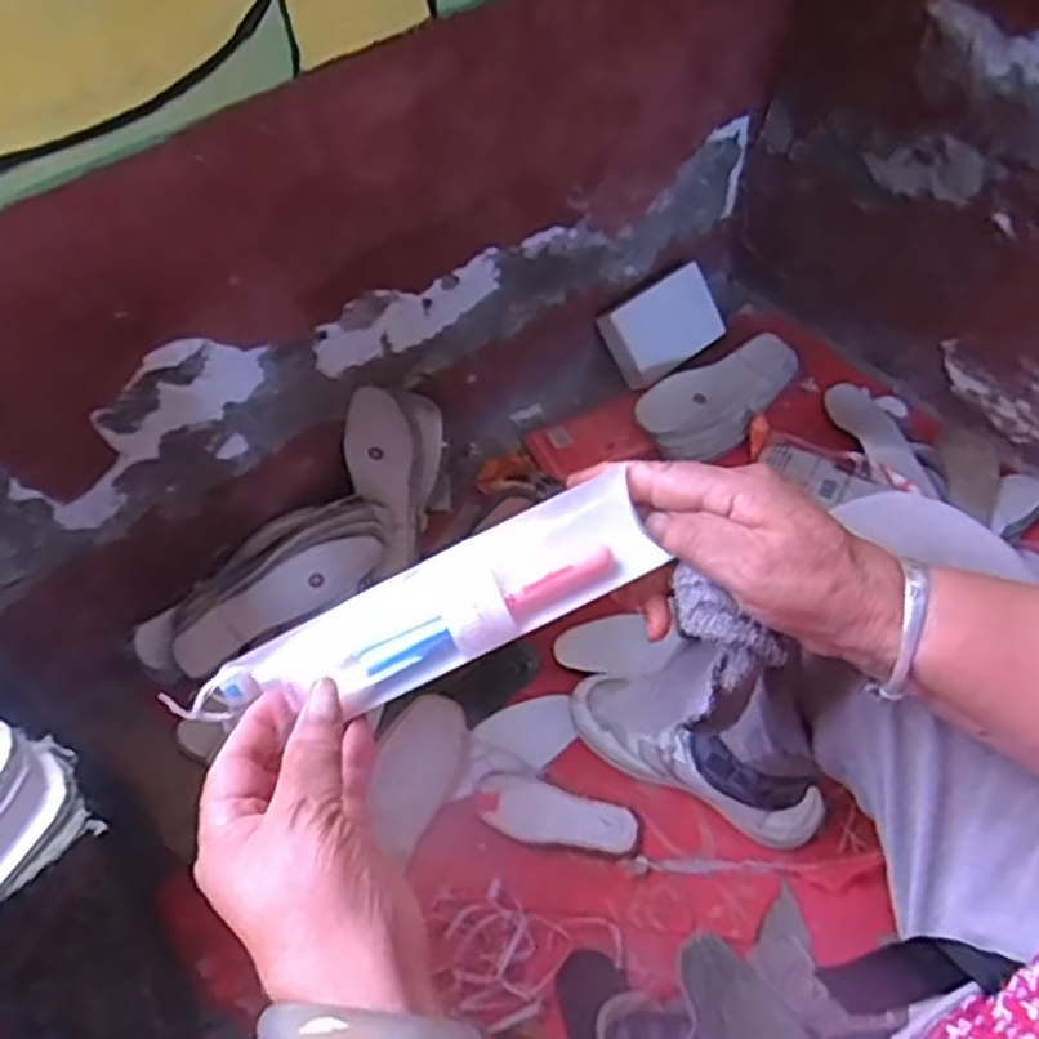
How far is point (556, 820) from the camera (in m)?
0.831
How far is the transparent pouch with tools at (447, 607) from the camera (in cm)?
39.1
